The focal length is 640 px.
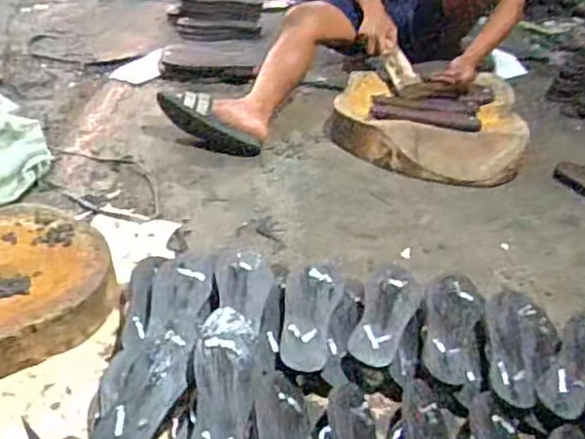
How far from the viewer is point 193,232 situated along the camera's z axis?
4.085ft

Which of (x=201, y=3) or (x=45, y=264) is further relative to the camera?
(x=201, y=3)

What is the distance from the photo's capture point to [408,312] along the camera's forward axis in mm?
1022

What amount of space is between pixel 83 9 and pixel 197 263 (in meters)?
1.53

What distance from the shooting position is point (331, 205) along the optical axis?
4.396 feet

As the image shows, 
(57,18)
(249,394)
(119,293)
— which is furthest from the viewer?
(57,18)

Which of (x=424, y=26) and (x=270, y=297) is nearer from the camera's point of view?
(x=270, y=297)

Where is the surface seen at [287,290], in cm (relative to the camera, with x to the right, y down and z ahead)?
(-0.8, 11.6, 103.8)

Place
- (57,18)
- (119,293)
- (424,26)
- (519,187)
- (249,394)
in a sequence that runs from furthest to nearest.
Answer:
(57,18), (424,26), (519,187), (119,293), (249,394)

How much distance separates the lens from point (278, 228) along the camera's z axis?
127.4 centimetres

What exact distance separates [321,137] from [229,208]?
1.190 ft

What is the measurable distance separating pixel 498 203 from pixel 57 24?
1578 millimetres

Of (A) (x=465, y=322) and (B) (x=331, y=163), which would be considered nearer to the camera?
(A) (x=465, y=322)

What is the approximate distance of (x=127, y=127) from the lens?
156.7cm

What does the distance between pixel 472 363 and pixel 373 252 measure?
31.5 cm

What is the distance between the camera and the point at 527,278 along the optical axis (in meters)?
1.18

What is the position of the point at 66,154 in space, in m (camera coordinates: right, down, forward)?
(-0.522, -0.150, 1.478)

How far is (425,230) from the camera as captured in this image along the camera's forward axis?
1313 millimetres

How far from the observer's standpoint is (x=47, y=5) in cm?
225.3

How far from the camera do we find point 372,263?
119.7 cm

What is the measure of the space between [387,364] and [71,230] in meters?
0.58

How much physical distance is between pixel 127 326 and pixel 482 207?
0.78m

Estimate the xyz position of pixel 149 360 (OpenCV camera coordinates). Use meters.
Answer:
(-0.197, 0.195, 0.874)
